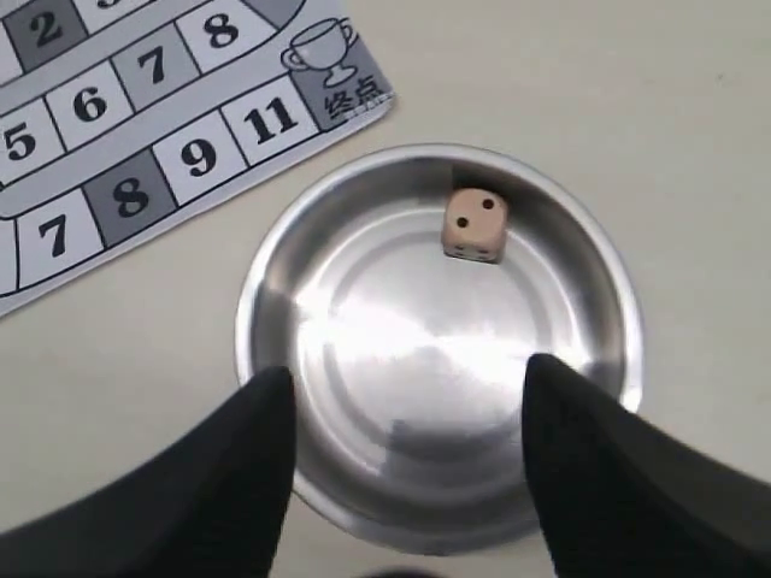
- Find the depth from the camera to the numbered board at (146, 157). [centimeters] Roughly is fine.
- approximately 35 cm
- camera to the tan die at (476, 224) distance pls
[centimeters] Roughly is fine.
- approximately 28 cm
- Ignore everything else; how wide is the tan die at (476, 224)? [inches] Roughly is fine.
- approximately 1 in
